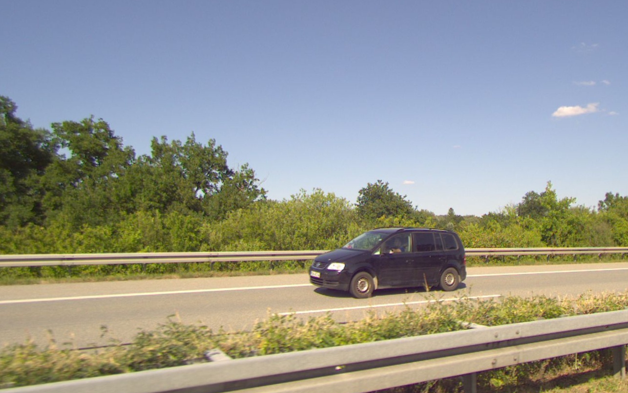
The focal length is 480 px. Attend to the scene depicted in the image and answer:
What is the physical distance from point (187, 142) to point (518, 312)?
165 feet

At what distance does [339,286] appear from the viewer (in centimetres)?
1262

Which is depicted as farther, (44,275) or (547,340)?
(44,275)

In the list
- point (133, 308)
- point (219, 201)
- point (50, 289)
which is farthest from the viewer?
point (219, 201)

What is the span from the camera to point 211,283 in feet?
43.2

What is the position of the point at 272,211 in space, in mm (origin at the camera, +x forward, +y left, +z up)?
(21513, 1761, -658)

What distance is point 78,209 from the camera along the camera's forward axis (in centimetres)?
4618

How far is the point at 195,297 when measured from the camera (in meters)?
10.9

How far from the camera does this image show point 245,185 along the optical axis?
170 ft

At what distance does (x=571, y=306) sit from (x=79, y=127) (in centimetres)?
6241

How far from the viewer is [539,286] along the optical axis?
12499 millimetres

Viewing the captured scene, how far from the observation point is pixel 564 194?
29867 mm

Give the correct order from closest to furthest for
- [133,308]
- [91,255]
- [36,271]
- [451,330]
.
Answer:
[451,330], [133,308], [91,255], [36,271]

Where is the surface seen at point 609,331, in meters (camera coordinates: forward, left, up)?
(3.86, -2.56, -1.12)

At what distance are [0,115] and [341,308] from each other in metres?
57.5

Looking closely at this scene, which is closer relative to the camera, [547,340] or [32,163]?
[547,340]

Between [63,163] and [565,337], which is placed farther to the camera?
[63,163]

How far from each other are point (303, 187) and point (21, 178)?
45018mm

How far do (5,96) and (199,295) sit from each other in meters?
53.8

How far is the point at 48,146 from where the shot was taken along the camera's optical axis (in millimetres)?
62631

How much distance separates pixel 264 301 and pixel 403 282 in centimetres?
459

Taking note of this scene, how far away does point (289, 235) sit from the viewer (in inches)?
862

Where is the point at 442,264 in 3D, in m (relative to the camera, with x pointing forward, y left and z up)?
(12.30, -3.39, -1.71)
